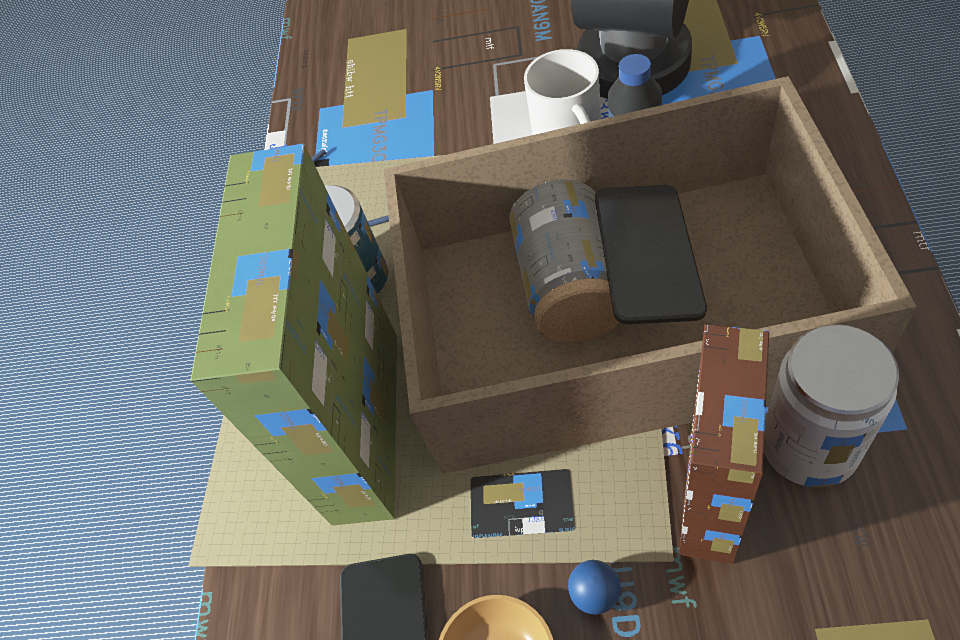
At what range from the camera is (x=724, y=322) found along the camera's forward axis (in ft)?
2.41

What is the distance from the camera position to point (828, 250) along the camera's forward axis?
0.70m

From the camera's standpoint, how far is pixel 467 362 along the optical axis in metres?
0.76

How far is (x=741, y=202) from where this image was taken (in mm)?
806

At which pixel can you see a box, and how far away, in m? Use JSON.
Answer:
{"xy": [725, 441], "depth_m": 0.485}

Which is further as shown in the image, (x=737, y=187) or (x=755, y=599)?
(x=737, y=187)

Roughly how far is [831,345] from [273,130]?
707 mm

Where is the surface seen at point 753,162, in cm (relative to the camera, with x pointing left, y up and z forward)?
(-27.4, 15.8, 80.3)

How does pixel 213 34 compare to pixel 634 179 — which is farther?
pixel 213 34

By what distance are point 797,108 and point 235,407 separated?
0.54m

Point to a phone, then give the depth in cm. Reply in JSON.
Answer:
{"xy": [648, 255], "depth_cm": 69.5}

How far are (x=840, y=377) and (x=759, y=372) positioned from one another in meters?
0.09

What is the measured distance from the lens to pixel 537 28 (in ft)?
3.33

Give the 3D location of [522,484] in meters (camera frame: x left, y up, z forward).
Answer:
(-0.036, -0.141, 0.686)

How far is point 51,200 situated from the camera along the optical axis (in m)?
2.05

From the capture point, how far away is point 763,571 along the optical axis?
2.028 ft

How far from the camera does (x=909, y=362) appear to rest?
69.0 cm

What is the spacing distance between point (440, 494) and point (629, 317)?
0.730 feet

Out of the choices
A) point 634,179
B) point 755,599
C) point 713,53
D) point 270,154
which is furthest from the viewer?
point 713,53
